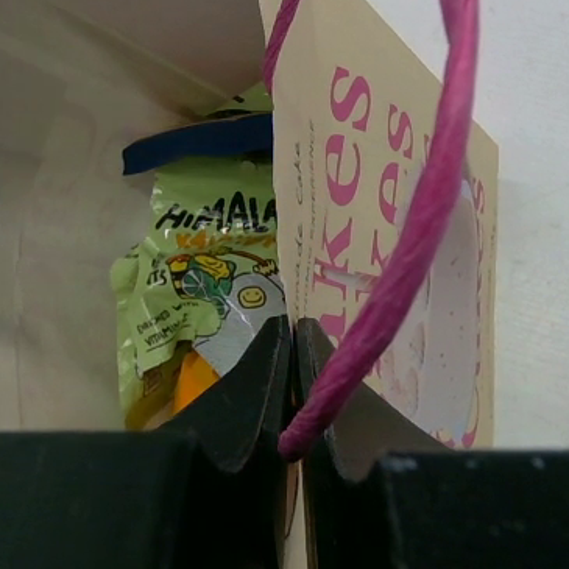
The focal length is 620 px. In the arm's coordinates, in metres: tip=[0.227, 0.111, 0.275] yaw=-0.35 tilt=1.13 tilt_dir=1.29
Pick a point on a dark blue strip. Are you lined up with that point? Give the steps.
Dark blue strip: at (201, 142)
Where the gripper would land if it went straight down: (359, 381)
Error right in the image ≈ -0.053 m
Error up in the image ≈ 0.092 m
Image right, in the arm's axes = (cos(yaw), sin(yaw)) = (cos(-0.35), sin(-0.35)) = (0.939, -0.343)
Image up, in the arm's axes = (-sin(yaw), cos(yaw)) = (0.343, 0.939)
Move = error right · image right + error up · image up = -0.053 · (0.939, -0.343) + 0.092 · (0.343, 0.939) = (-0.018, 0.105) m
Goal = tip + move = (0.227, 0.111) + (-0.018, 0.105) = (0.209, 0.216) m
Length of the move = √((-0.018)² + 0.105²) = 0.107 m
Lined up (within 0.02 m)? 0.107 ≥ 0.02, so no
